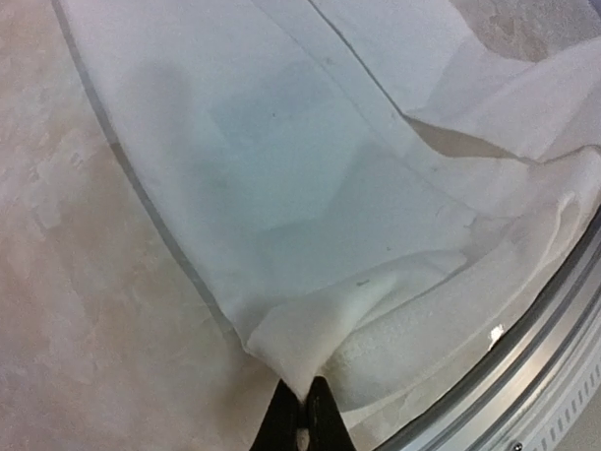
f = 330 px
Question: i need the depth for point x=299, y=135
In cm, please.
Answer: 17.2 centimetres.

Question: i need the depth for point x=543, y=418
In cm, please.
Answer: 18.0 centimetres.

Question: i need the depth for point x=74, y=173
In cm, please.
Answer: 14.5 centimetres.

